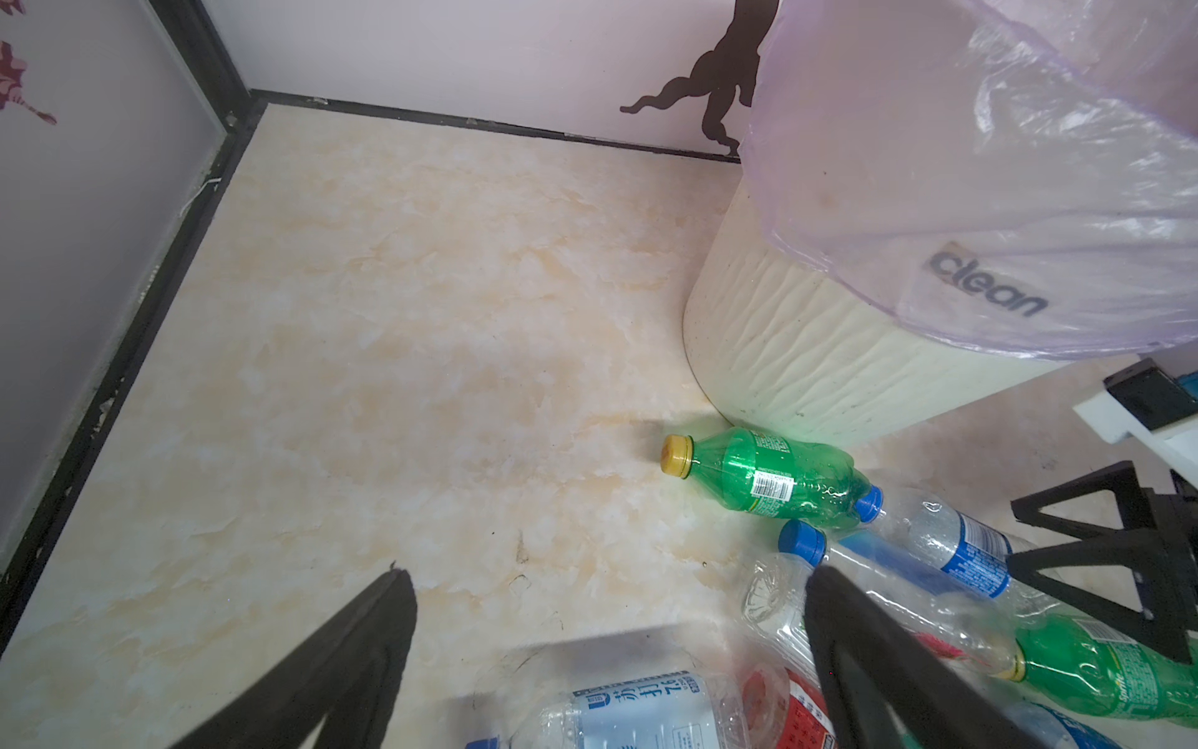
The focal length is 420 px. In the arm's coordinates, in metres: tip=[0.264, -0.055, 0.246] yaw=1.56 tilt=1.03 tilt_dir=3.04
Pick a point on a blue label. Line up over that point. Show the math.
Blue label: at (975, 565)
Going straight down, the gripper lands at: (547, 623)
Error right in the picture ≈ 0.322 m
Error up in the picture ≈ 0.032 m
Picture right, in the arm's axes = (cos(yaw), sin(yaw)) = (cos(1.56), sin(1.56)) = (0.011, 1.000)
Picture up, in the arm's axes = (-sin(yaw), cos(yaw)) = (-1.000, 0.011)
Move = error right × picture right + error up × picture up = 0.322 × (0.011, 1.000) + 0.032 × (-1.000, 0.011) = (-0.028, 0.322) m
New position = tip + move = (0.264, -0.055) + (-0.028, 0.322) = (0.236, 0.267) m
Distance to move = √((-0.028)² + 0.322²) = 0.323 m
Lined up to begin with (within 0.02 m)? 0.323 ≥ 0.02, so no
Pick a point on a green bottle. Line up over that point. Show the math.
Green bottle: at (771, 477)
Going straight down, the gripper lands at: (547, 623)
Error right in the picture ≈ 0.157 m
Error up in the picture ≈ 0.086 m
Picture right, in the arm's axes = (cos(yaw), sin(yaw)) = (cos(1.56), sin(1.56)) = (0.011, 1.000)
Picture up, in the arm's axes = (-sin(yaw), cos(yaw)) = (-1.000, 0.011)
Move = error right × picture right + error up × picture up = 0.157 × (0.011, 1.000) + 0.086 × (-1.000, 0.011) = (-0.084, 0.158) m
New position = tip + move = (0.264, -0.055) + (-0.084, 0.158) = (0.180, 0.103) m
Distance to move = √((-0.084)² + 0.158²) = 0.179 m
Lined up to begin with (within 0.02 m)? 0.179 ≥ 0.02, so no
